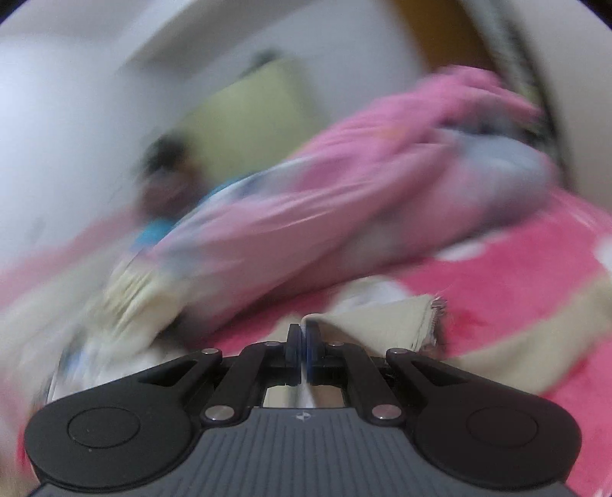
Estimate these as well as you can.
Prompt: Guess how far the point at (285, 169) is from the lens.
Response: I'd say 53.8 centimetres.

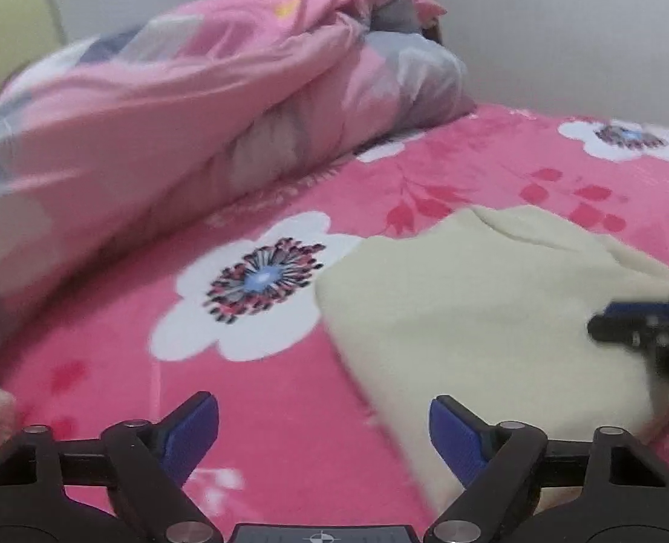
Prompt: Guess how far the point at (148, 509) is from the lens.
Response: I'd say 6.4 centimetres.

